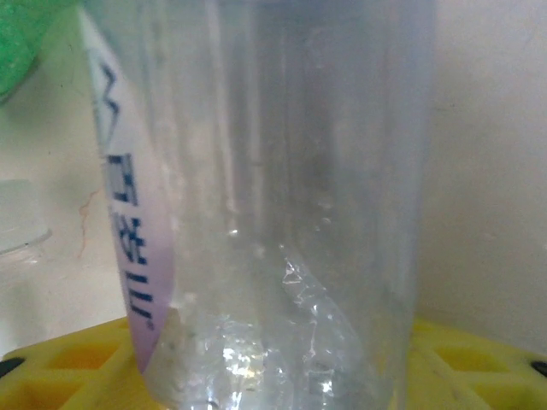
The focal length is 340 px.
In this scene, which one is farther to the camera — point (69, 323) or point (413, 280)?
point (69, 323)

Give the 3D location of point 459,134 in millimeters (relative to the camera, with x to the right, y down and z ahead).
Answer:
(43, -16, 76)

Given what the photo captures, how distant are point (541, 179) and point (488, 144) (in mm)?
14

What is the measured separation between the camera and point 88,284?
13.1 cm

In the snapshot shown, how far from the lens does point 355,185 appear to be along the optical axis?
8.3cm

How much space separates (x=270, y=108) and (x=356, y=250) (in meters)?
0.041

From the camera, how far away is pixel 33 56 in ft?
0.358

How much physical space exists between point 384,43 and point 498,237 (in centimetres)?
5.3

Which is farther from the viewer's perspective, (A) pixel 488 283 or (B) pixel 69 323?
(B) pixel 69 323

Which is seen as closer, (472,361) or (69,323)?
(472,361)

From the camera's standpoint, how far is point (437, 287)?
0.087m

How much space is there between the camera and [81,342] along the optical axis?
71 mm

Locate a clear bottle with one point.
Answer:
(282, 206)

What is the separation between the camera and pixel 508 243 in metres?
0.079

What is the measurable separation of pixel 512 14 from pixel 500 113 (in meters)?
0.019

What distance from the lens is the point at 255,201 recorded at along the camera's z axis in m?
0.080

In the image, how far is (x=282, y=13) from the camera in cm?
7.9

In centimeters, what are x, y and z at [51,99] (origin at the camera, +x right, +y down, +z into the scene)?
(-7.4, -3.6, 11.2)
